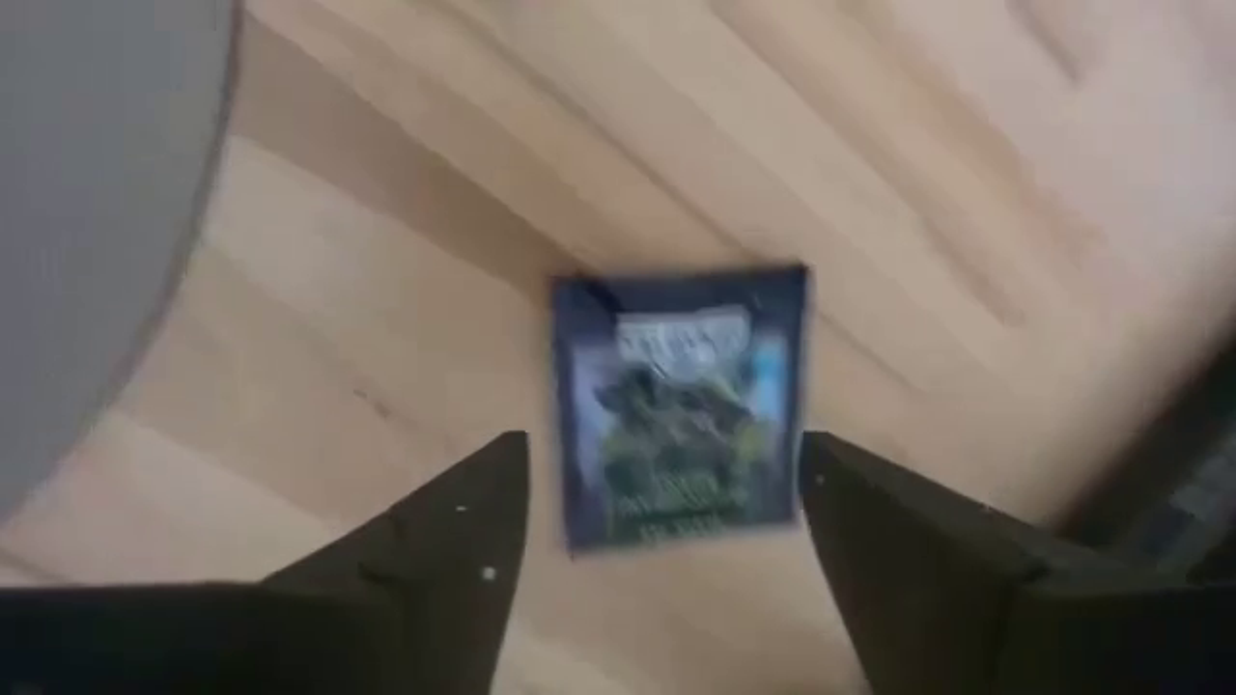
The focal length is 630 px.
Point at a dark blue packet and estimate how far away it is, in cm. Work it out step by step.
Pixel: (680, 410)
Edge pixels: (678, 274), (694, 540)
Apparent size = sqrt((694 - 678)^2 + (540 - 274)^2) = 266 px
Actual size: about 7.2 cm
Depth = focal length * actual size / apparent size = 630 * 7.2 / 266 = 17.1 cm
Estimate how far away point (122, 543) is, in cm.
15.2
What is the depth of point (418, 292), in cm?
14.7
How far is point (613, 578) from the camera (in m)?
0.174
